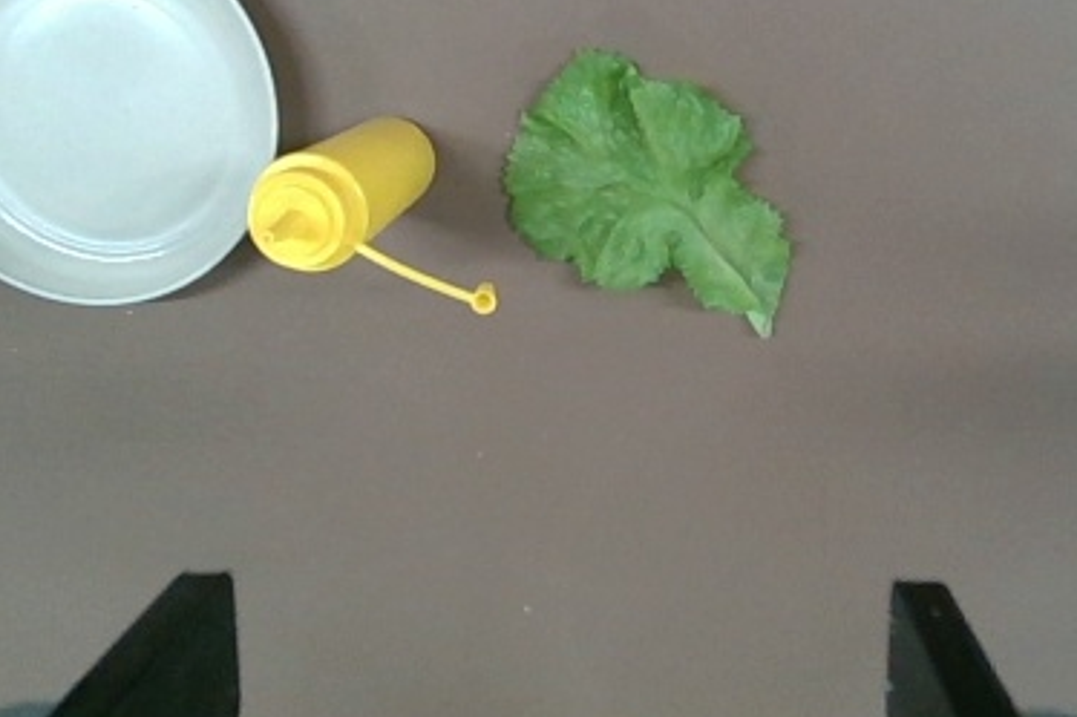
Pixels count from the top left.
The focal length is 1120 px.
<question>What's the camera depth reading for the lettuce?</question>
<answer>562 mm</answer>
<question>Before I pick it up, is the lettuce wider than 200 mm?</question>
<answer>No</answer>
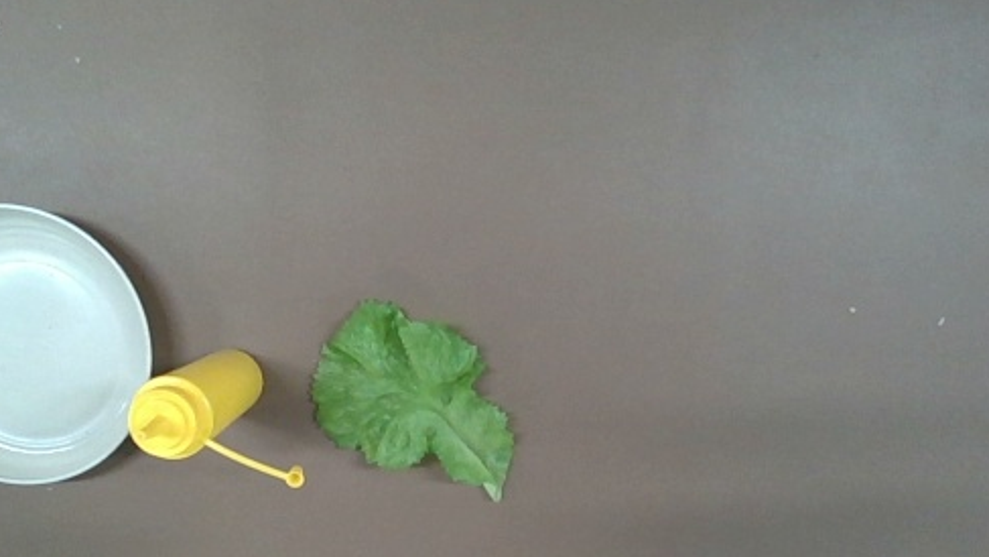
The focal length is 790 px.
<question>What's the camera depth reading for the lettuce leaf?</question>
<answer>563 mm</answer>
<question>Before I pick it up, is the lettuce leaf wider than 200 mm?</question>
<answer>No</answer>
